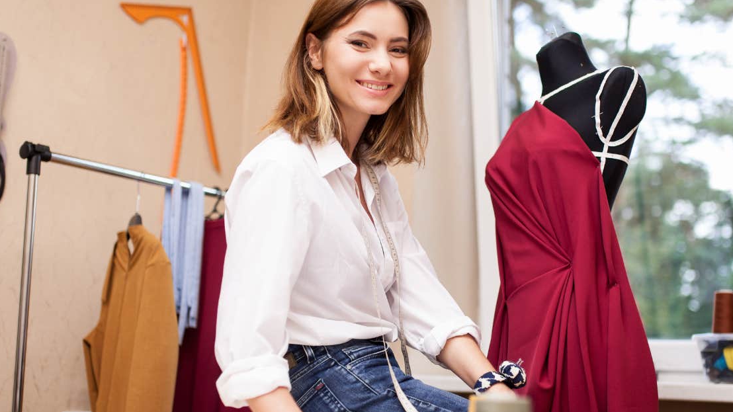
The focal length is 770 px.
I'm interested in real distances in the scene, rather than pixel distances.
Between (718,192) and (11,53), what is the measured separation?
196cm

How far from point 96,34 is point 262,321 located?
1.68 meters

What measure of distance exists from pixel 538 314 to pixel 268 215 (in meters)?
0.58

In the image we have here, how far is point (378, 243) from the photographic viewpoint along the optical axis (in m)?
1.32

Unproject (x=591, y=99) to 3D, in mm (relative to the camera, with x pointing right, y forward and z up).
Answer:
(449, 1525, 213)

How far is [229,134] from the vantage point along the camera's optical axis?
2752 millimetres

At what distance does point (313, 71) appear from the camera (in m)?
1.39

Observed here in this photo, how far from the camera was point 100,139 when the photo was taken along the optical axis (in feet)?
7.69

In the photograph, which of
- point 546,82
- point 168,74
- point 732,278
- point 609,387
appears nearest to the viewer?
point 609,387

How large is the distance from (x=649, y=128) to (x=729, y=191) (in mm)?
285

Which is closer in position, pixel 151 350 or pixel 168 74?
pixel 151 350

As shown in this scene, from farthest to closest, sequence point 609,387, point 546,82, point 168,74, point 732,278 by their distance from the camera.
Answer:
point 168,74 → point 732,278 → point 546,82 → point 609,387

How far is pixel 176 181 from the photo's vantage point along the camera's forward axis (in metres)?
2.09

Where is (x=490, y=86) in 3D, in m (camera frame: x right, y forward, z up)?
(0.39, 2.42, 0.38)

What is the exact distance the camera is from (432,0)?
2375 millimetres

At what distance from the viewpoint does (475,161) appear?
7.94 ft

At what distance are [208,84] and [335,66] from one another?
1447mm

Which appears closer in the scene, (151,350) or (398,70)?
(398,70)

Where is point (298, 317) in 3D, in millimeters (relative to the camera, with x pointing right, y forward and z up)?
(-99, 1128, -164)

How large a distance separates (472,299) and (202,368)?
2.72 ft

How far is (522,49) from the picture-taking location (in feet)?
8.09

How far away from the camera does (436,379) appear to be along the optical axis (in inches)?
81.7

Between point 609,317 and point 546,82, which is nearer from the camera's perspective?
point 609,317
